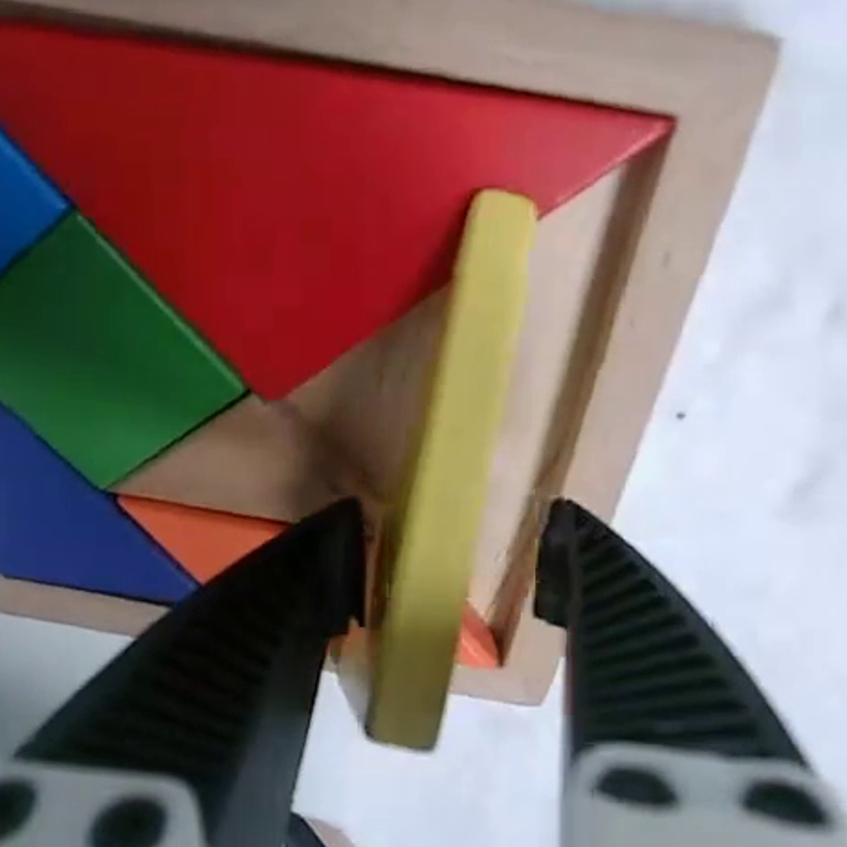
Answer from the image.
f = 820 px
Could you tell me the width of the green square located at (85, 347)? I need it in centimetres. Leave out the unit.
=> 3.4
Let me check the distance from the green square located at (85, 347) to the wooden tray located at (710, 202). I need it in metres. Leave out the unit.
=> 0.090
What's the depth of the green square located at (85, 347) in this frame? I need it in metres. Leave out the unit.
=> 0.122
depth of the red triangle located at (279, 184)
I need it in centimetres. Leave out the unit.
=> 10.8
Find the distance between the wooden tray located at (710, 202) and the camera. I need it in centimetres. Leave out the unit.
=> 10.7
